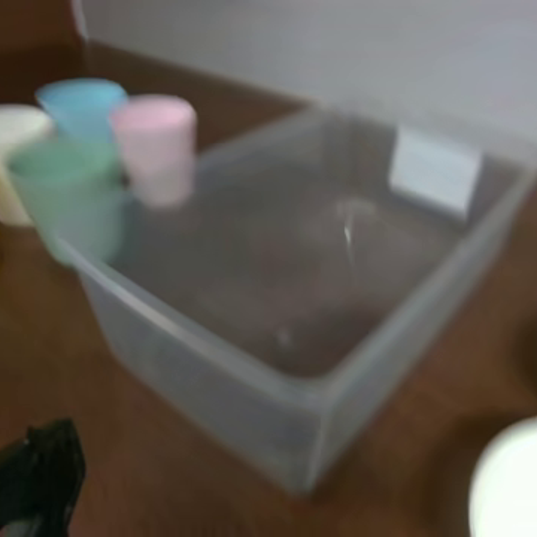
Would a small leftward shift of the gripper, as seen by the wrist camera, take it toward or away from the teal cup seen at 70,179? Toward
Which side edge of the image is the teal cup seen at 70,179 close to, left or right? Left
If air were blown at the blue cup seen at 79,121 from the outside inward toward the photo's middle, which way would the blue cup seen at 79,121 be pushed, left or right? Right
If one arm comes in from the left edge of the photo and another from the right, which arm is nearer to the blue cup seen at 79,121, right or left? Left
